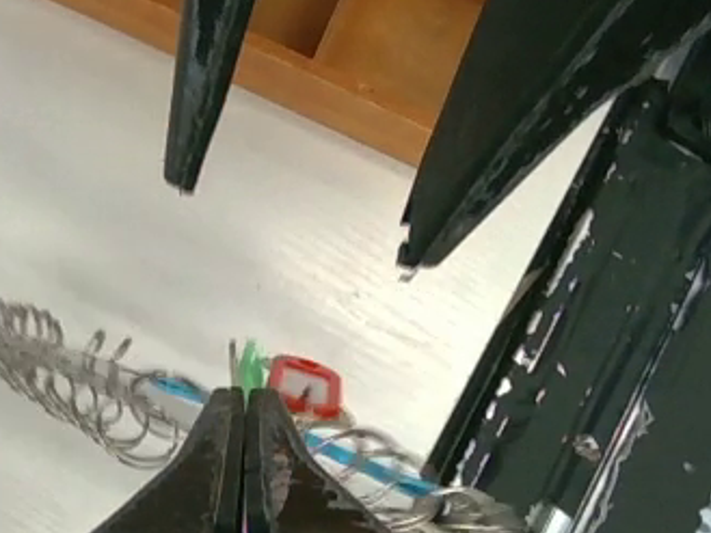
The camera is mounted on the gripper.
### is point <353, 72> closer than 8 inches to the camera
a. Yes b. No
b. No

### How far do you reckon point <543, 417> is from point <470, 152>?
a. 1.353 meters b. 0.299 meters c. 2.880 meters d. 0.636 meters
b. 0.299 meters

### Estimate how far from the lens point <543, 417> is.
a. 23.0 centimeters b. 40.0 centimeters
b. 40.0 centimeters

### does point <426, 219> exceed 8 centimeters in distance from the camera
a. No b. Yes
b. Yes

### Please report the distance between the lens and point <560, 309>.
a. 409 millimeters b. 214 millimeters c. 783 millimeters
a. 409 millimeters

